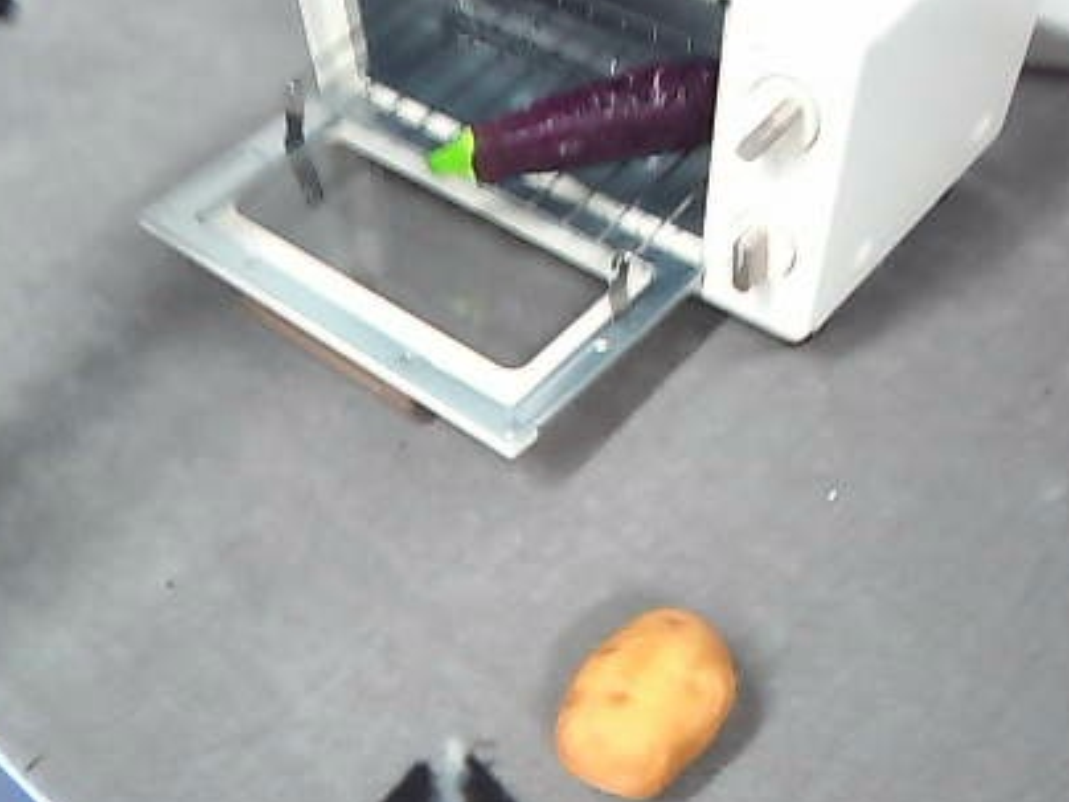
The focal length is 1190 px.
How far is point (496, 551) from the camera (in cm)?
60.3
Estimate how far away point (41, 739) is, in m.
0.566
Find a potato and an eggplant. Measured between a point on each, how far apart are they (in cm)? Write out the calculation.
Potato: pixel (652, 697), depth ≈ 48.9 cm
Eggplant: pixel (639, 112), depth ≈ 60.2 cm
Gap in the image plane ≈ 28.2 cm
Depth gap = 60.2 - 48.9 = 11.3 cm
Total distance = √(gap in the image plane² + depth gap²) = √(28.2² + 11.3²) = 30.4 cm
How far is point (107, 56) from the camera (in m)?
0.863
